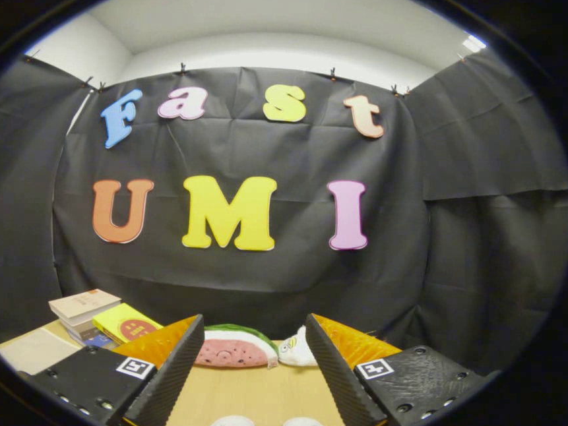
In this photo, of the surface at (405, 143) and the watermelon-slice plush at pixel (235, 347), the more distant one is the surface at (405, 143).
The 3D distance between the watermelon-slice plush at pixel (235, 347) and the surface at (175, 196) comes to 64.0 centimeters.
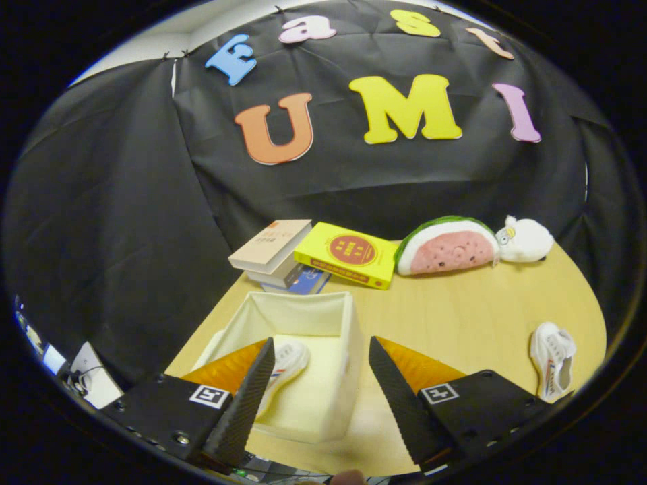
In this photo, of the beige-covered book at pixel (271, 243) and the plush watermelon slice at pixel (447, 246), the more distant one is the beige-covered book.
The 3D distance between the pale tan wooden table at pixel (468, 316) and the cream-white open fabric storage box at pixel (319, 316) comes to 32.2 centimeters.
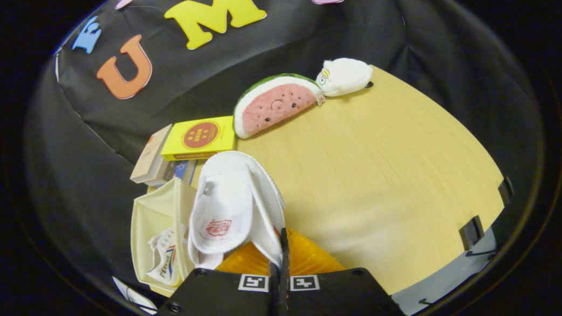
In this photo, of the cream storage box at pixel (151, 219) and the surface at (238, 34), the more distant one is the surface at (238, 34).
The 3D distance between the white plush at pixel (344, 76) and the wooden table at pixel (393, 171) comes to 34.9 centimeters.
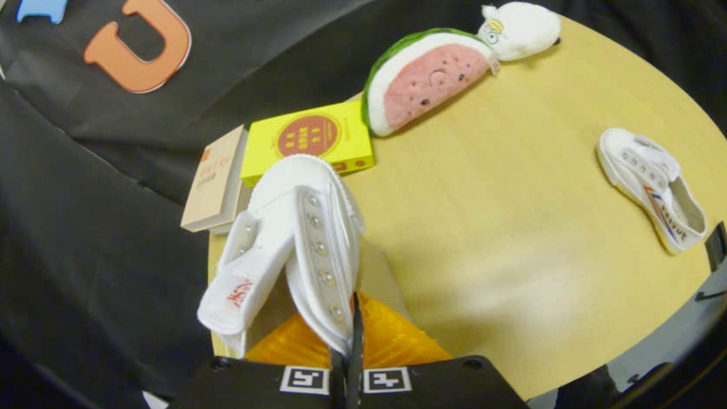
In this photo, of the tan box at pixel (217, 181) and the surface at (452, 334), the more distant one is the tan box at pixel (217, 181).
The 3D distance between the surface at (191, 316) and the yellow box at pixel (313, 138) comes to 86.2 centimeters.
